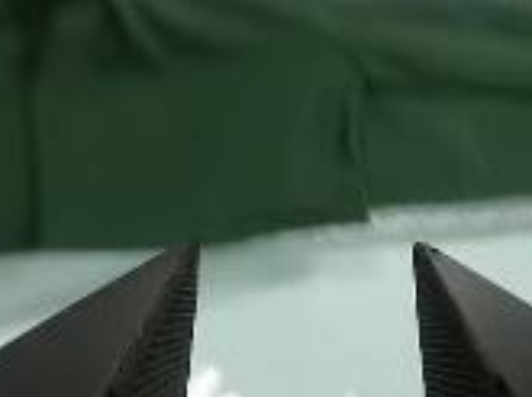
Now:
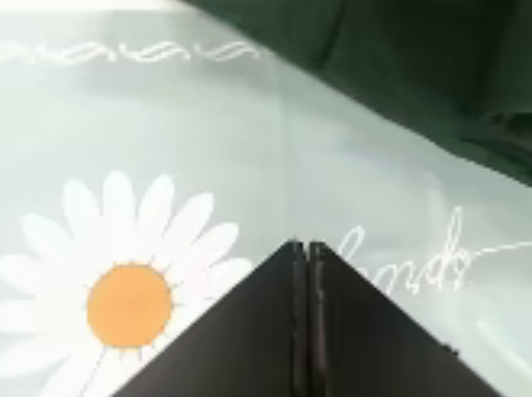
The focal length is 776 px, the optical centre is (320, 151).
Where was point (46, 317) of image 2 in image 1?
out of view
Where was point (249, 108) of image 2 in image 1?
[258, 297]
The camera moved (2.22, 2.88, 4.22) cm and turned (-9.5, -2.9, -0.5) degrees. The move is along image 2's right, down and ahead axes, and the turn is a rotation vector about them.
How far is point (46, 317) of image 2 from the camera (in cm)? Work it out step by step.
In image 1: out of view, so can't triangulate
Estimated depth ≈ 32.6 cm
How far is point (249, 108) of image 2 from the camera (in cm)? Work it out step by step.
In image 1: (258, 297)
Lens distortion: small
Corrected for the turn = (258, 297) rotated by (9.5, 2.9, 0.5) degrees = (298, 166)
Shift in y = 166 − 108 = 58 px
Pixels from centre = 166 − 151 = 15 px
Depth = (focal length × move down − pixels from centre × move ahead) / shift = (776 × 2.88 − 15 × 4.22) / 58 = (2234.88 − 63.3) / 58 = 2171.58 / 58 = 37.4 cm
